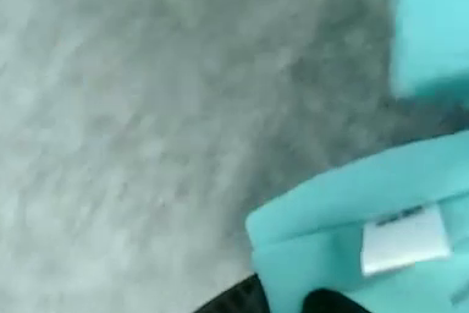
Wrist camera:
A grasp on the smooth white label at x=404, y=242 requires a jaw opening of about 1.1 cm.
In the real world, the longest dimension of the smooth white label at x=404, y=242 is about 2.0 cm.
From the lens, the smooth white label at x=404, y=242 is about 12.7 cm away.
